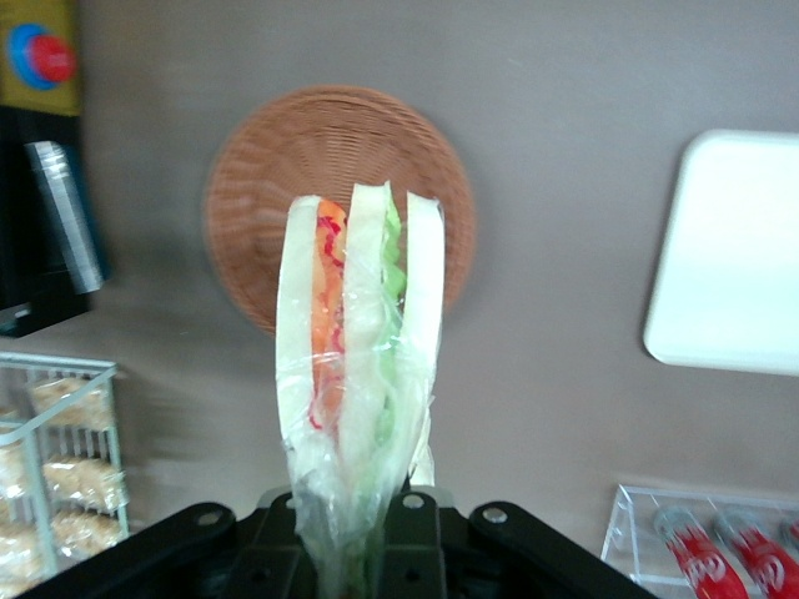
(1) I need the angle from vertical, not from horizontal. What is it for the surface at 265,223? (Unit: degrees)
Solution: 89
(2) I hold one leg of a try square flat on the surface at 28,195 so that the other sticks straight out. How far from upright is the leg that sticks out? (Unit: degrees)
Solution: 87
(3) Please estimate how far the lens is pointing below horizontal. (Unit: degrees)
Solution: 73
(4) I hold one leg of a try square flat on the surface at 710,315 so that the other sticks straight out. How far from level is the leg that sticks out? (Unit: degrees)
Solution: 89
